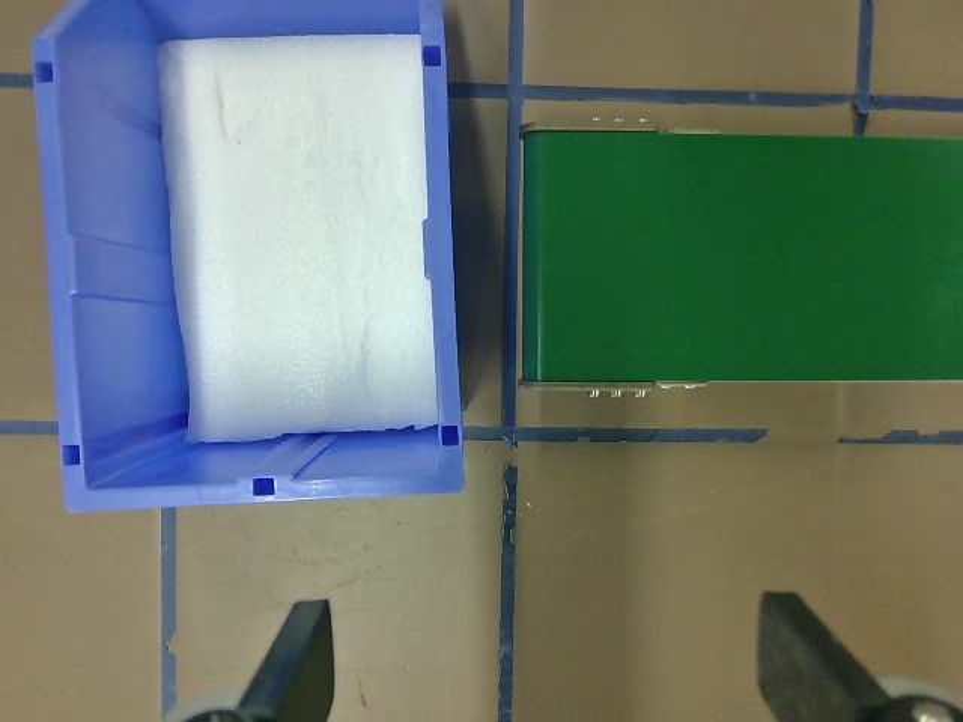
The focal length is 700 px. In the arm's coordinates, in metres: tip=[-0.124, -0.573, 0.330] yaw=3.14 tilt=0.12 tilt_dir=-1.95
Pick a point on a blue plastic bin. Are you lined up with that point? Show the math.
Blue plastic bin: at (128, 458)
Where the gripper would land: (488, 443)
Offset right in the image ~ -0.206 m
Offset up in the image ~ 0.009 m (measured in the arm's xy plane; from this camera angle, the point appears below the landing spot)
Image right, in the arm's axes = (cos(yaw), sin(yaw)) = (cos(3.14), sin(3.14)) = (-1.000, 0.002)
Image up, in the arm's axes = (-sin(yaw), cos(yaw)) = (-0.002, -1.000)
Move = offset right * image right + offset up * image up = -0.206 * (-1.000, 0.002) + 0.009 * (-0.002, -1.000) = (0.206, -0.009) m
New position = tip + move = (-0.124, -0.573) + (0.206, -0.009) = (0.082, -0.582) m
Length of the move = sqrt(0.206**2 + (-0.009)**2) = 0.206 m
Lined up (within 0.02 m)? 0.206 >= 0.02, so no
